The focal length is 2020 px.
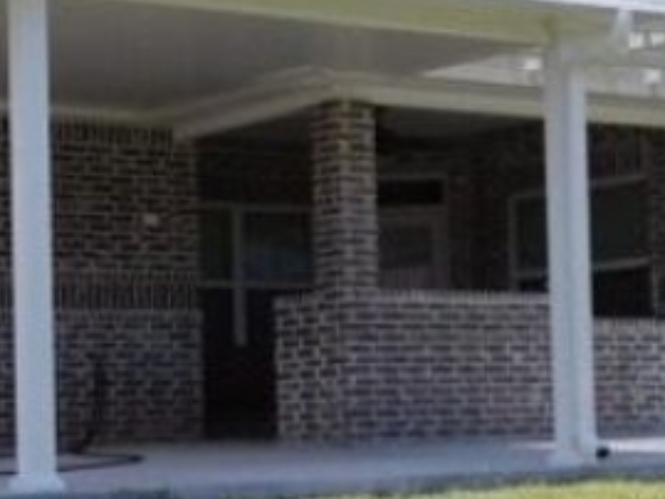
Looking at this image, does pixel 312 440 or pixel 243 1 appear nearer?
pixel 243 1

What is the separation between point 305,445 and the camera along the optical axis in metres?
14.9

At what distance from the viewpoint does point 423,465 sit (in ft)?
39.6

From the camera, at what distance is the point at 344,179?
15.4m

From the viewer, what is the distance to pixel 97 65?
1426 cm

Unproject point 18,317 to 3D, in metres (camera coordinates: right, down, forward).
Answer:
(-1.58, 0.34, 10.12)

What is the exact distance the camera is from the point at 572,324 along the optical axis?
12.5m

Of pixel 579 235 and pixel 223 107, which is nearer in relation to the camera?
pixel 579 235

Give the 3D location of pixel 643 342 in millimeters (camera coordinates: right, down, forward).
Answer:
(2501, 748, 16504)

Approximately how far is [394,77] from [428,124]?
2.45 metres

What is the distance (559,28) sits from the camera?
12781mm

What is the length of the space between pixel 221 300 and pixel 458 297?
108 inches

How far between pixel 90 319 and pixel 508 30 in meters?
4.75

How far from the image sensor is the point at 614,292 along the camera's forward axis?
18.2 meters

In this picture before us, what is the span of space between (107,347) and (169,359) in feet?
1.94

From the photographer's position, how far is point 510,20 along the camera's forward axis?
41.5 feet

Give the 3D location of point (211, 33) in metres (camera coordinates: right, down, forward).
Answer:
(-0.78, -1.40, 13.11)

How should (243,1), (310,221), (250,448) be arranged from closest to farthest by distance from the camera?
(243,1) < (250,448) < (310,221)

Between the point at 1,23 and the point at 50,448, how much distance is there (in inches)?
131

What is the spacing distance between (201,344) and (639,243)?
163 inches

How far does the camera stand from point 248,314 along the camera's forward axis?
1772 centimetres

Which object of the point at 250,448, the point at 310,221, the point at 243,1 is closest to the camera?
the point at 243,1

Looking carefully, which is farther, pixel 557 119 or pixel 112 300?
pixel 112 300
